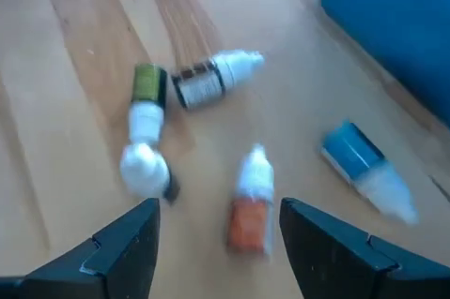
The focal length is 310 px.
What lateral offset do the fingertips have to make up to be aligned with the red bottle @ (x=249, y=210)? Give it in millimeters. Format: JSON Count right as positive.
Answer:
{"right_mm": 11}
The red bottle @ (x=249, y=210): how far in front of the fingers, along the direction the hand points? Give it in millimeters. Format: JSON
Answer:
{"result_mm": 19}
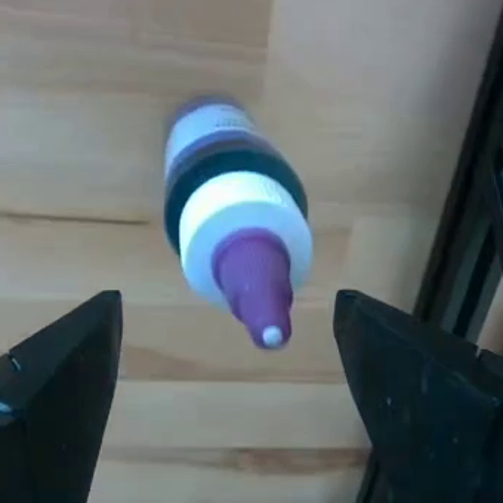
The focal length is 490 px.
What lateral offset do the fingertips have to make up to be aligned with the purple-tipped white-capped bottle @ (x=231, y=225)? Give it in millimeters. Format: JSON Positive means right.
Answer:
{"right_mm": -3}
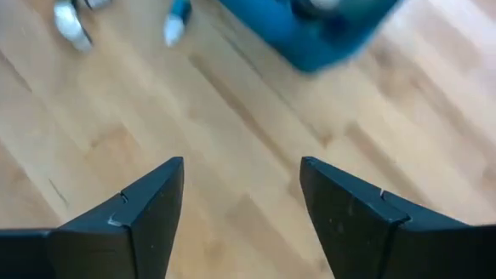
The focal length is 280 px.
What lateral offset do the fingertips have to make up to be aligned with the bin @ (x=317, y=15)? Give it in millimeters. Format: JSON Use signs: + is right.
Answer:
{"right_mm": 65}
